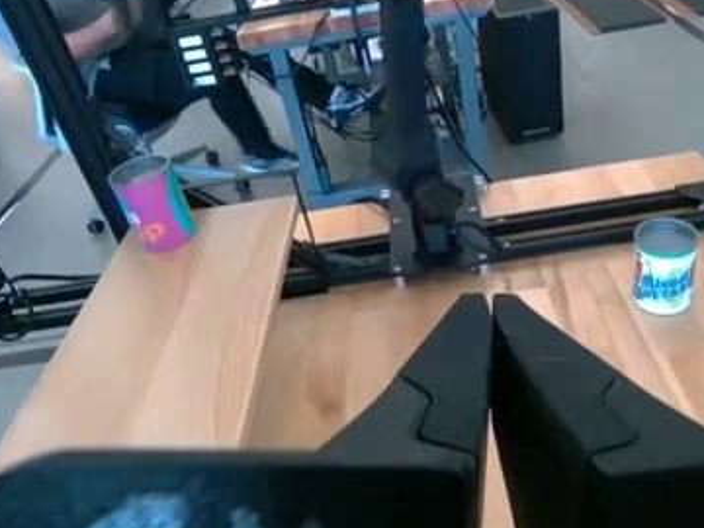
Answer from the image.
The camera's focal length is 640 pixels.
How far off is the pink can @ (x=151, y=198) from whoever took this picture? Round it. ~67 centimetres
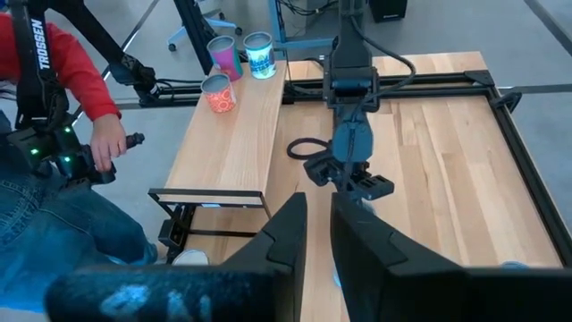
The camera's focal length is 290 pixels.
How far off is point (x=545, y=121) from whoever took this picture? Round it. ~170 centimetres
